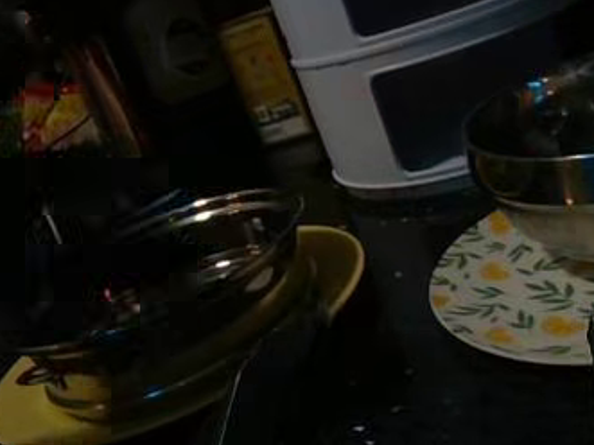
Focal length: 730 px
Out of pixel column 277, row 253 and pixel column 196, row 24, closest to the camera is pixel column 277, row 253.
Pixel column 453, row 384 is at a depth of 28.9cm.
The depth at pixel column 445, row 296 is 34.1cm.
The distance from the camera to pixel column 273, row 58 is 80.4cm.
Pixel column 453, row 384 and pixel column 512, row 307 are 4.8cm apart.
The photo places pixel column 72, row 47 at a depth of 76.4cm.
Along the camera's viewing axis, pixel column 512, row 307 is 31.1cm out.
A straight line from pixel column 72, row 47 to pixel column 277, row 253 would be 49.3cm long.
